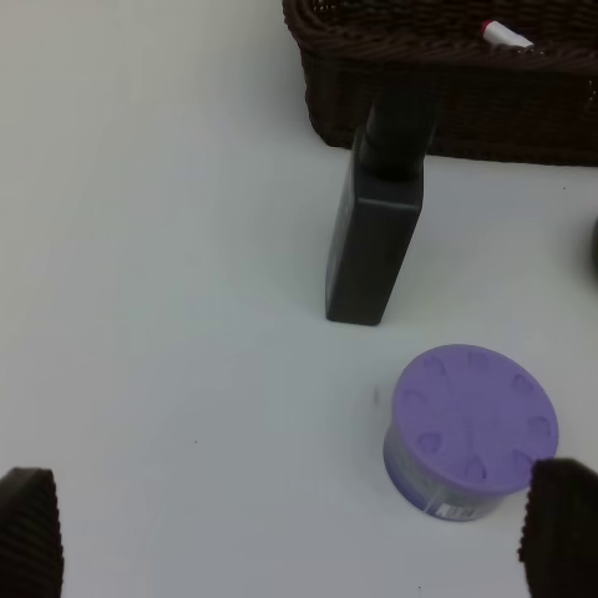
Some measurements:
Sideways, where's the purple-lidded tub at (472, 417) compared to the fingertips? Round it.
right: 9 centimeters
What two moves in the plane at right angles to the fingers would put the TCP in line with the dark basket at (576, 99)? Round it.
right: 19 centimeters, up: 1 centimeter
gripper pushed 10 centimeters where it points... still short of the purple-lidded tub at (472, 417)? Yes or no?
yes
